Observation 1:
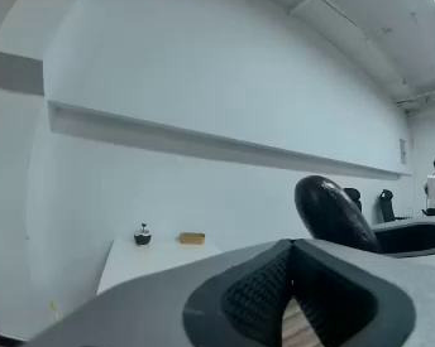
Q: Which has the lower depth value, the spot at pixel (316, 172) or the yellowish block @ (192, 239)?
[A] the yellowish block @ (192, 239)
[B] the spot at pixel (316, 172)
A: [A]
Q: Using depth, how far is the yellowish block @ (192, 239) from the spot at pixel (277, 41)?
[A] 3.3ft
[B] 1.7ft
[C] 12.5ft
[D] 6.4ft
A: [D]
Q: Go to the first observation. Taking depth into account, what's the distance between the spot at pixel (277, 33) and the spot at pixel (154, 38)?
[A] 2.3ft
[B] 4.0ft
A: [B]
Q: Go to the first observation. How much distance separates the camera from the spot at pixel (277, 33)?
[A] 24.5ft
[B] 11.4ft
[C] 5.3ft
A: [C]
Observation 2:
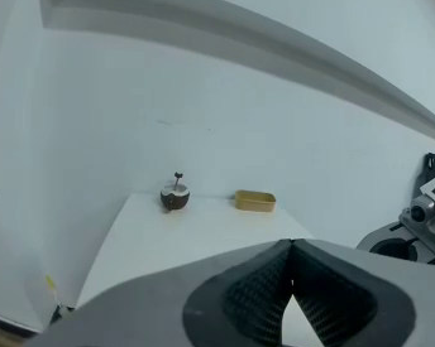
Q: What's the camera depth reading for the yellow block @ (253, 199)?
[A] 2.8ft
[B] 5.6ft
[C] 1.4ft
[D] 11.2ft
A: [A]
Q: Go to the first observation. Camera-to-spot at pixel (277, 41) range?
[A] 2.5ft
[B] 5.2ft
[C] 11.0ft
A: [B]
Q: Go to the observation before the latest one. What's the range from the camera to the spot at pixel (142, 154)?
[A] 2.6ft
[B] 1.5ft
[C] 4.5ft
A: [C]
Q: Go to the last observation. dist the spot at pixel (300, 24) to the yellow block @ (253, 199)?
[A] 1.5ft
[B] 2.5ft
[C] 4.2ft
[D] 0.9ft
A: [B]
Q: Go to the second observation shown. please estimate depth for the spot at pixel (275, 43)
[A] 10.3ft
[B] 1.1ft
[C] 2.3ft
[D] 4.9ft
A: [C]
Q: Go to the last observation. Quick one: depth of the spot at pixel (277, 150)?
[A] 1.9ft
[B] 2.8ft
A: [B]
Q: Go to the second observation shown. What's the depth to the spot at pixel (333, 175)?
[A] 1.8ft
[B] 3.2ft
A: [B]
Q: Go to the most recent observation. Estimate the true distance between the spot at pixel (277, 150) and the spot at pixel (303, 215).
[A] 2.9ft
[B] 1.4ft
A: [B]
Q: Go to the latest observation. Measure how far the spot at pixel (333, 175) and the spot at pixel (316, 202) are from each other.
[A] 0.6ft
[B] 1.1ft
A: [A]
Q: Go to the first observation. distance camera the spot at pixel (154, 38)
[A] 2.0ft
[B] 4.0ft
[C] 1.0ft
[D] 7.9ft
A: [B]
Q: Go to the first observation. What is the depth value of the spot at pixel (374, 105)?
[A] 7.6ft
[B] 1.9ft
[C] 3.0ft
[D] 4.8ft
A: [A]
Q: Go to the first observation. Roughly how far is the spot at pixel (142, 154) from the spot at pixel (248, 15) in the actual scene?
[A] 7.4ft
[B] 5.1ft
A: [B]
